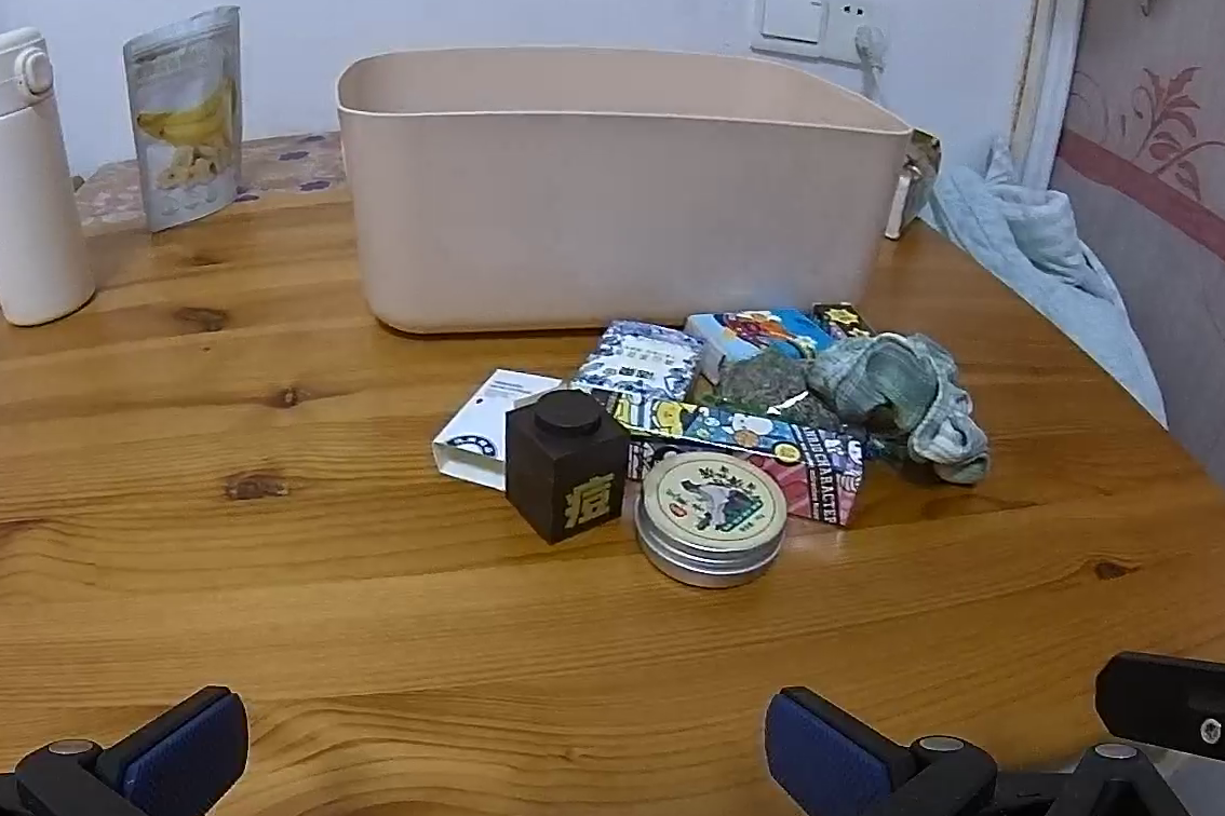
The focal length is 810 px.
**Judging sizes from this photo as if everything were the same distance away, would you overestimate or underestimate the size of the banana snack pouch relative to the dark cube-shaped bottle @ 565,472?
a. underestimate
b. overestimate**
a

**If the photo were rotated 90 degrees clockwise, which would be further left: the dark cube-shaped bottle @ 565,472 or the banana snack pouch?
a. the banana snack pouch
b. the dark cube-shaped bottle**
b

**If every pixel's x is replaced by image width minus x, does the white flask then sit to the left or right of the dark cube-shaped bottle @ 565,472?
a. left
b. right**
b

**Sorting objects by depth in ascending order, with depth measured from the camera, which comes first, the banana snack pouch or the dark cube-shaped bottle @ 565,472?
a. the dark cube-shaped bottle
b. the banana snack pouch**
a

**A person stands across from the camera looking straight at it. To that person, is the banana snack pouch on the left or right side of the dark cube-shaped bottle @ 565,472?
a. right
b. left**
a

